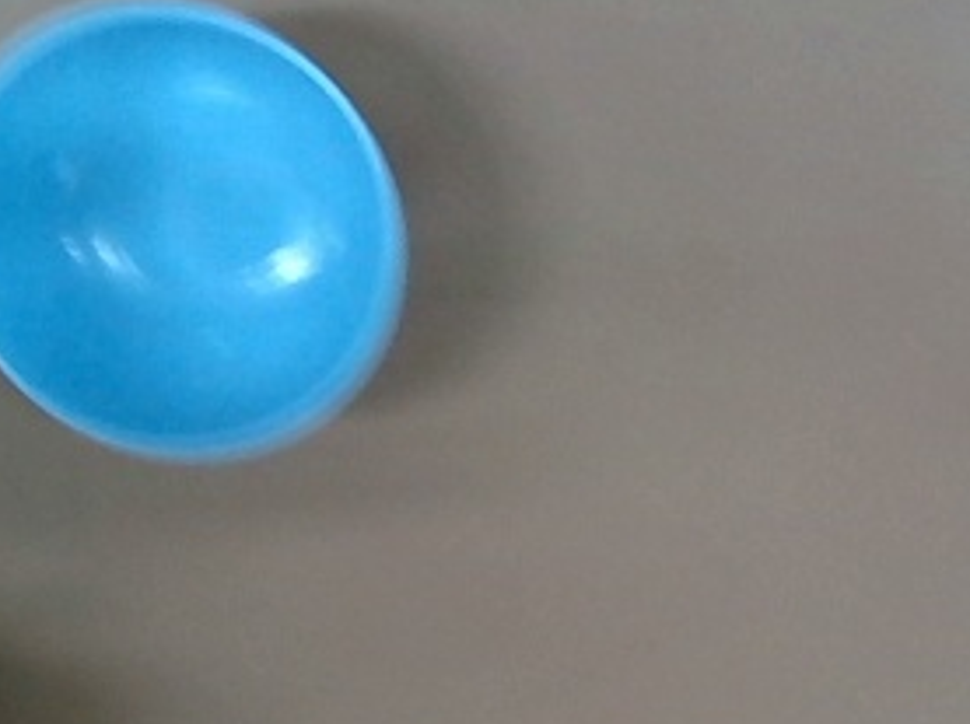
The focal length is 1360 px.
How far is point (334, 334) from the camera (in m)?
0.425
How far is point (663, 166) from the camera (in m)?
0.442
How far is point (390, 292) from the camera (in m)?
0.402
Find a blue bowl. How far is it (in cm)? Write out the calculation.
Position in the image: (169, 225)
Endpoints: (14, 384), (323, 75)
Apparent size = sqrt((323 - 14)^2 + (384 - 75)^2) = 437 px
Real size ≈ 13.0 cm
Depth = focal length * real size / apparent size = 1360 * 13.0 / 437 = 40.5 cm
